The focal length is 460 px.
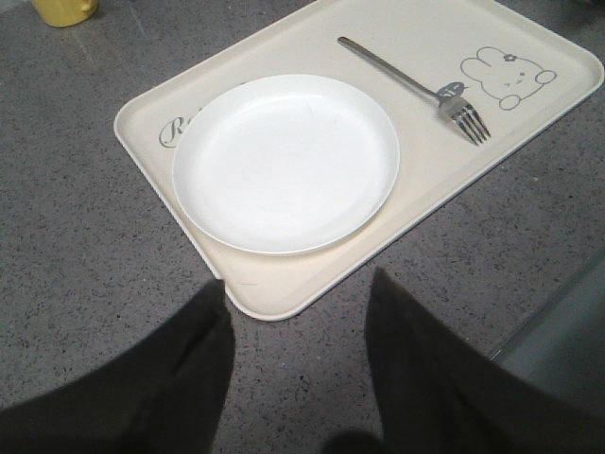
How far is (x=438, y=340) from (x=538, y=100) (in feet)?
1.24

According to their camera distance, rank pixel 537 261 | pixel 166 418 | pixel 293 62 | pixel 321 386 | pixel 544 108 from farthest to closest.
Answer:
1. pixel 293 62
2. pixel 544 108
3. pixel 537 261
4. pixel 321 386
5. pixel 166 418

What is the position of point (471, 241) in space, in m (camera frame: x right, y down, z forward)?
(0.121, 0.026, 0.336)

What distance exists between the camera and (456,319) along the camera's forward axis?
307mm

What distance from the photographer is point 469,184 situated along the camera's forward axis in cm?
36.3

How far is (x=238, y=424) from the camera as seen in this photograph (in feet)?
0.93

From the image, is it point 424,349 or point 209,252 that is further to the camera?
point 209,252

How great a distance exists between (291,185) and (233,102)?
4.13 inches

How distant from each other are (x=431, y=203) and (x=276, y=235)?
0.395 feet

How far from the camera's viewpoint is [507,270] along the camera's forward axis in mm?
322

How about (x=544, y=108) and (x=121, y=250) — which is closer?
(x=121, y=250)

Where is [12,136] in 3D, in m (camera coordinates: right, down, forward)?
(-0.277, -0.066, 0.447)

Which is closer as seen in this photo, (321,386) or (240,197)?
(321,386)

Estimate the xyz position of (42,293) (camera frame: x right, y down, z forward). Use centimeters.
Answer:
(-19.4, 6.5, 34.8)

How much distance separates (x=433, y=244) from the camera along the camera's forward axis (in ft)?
1.11

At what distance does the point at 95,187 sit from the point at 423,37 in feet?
1.11

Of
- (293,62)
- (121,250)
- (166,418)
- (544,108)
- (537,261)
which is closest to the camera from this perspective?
(166,418)

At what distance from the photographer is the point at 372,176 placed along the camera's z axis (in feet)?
1.21

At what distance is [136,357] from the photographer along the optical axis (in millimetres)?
79

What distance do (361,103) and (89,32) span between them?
0.34 m

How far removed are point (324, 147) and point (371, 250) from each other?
10.6cm

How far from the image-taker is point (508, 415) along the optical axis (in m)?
0.07

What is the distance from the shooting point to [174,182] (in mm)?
369
